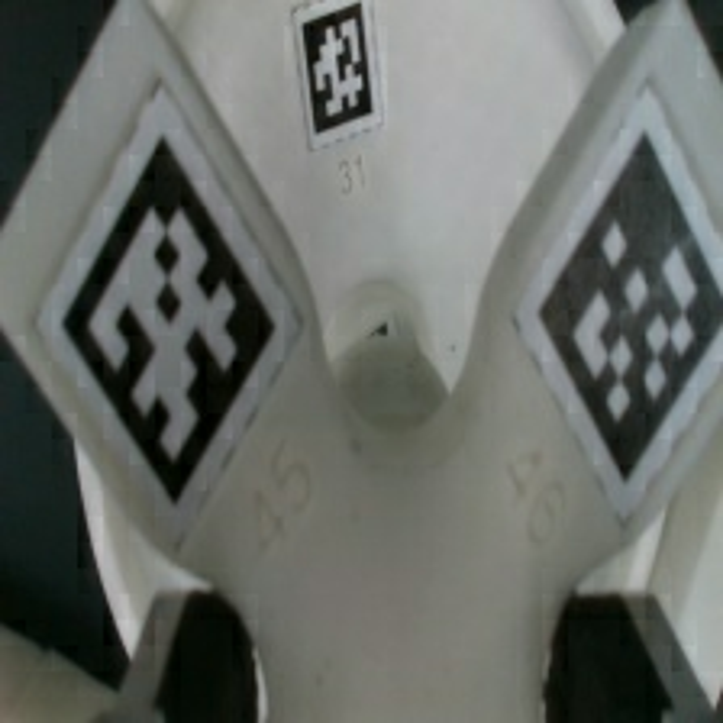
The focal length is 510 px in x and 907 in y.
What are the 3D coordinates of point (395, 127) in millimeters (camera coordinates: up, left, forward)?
(44, -10, 174)

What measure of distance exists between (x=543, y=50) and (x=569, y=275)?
0.405 feet

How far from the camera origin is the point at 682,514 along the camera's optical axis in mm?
176

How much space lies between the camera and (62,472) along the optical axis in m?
0.19

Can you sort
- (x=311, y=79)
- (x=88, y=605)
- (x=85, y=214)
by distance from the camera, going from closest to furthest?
(x=85, y=214) < (x=311, y=79) < (x=88, y=605)

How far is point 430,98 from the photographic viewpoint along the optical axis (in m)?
0.17

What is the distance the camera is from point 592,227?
0.207ft

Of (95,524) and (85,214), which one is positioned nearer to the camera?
(85,214)

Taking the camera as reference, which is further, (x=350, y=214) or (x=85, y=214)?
(x=350, y=214)

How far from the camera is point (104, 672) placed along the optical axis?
19.8cm

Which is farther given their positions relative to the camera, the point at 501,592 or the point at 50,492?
the point at 50,492

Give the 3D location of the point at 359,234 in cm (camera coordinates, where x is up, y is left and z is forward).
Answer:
(2.4, 0.2, 17.9)

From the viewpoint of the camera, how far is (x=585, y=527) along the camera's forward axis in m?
0.07

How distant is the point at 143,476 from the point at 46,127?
144mm

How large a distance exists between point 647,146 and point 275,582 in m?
0.06

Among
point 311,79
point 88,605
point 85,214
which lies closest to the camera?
point 85,214

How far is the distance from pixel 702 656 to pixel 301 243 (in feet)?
0.52

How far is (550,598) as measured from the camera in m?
0.07

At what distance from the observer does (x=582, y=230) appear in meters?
0.06

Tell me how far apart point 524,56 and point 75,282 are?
0.15m

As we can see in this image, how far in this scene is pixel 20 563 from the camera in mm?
191

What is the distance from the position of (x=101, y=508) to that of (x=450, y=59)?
0.484 feet

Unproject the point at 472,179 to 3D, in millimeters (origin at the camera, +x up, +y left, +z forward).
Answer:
(34, -37, 177)
